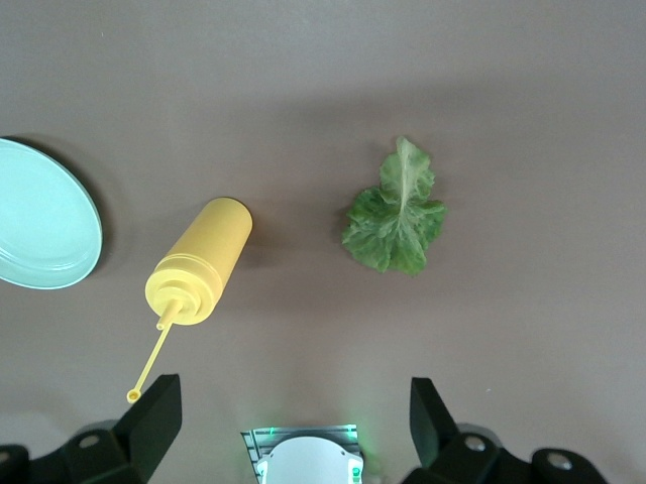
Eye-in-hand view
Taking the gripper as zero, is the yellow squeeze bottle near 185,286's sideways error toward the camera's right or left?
left
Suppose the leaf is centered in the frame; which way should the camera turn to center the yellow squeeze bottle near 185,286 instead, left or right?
left
